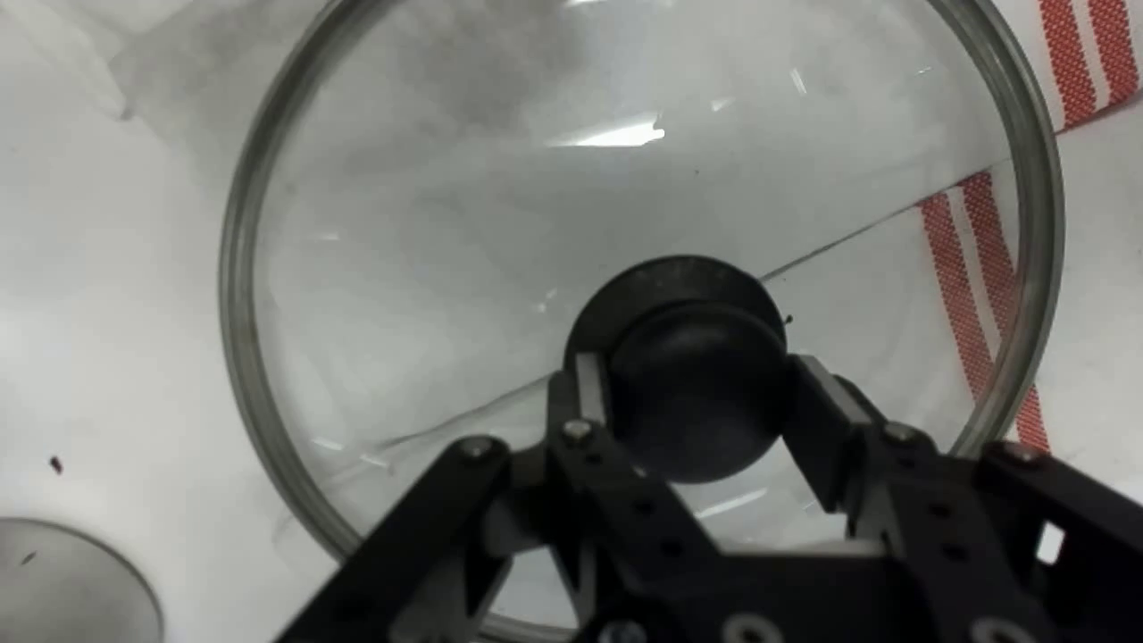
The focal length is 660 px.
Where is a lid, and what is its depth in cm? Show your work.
Pixel: (505, 148)
Edges: (221, 298), (1056, 161)
Span in the image = √((1056 − 221)² + (298 − 161)²) = 846 px
True span ≈ 25.4 cm
Distance = focal length × true span / span in the image = 660 × 25.4 / 846 = 19.8 cm
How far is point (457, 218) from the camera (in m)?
0.208
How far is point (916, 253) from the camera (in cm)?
22.4
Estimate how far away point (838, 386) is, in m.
0.149
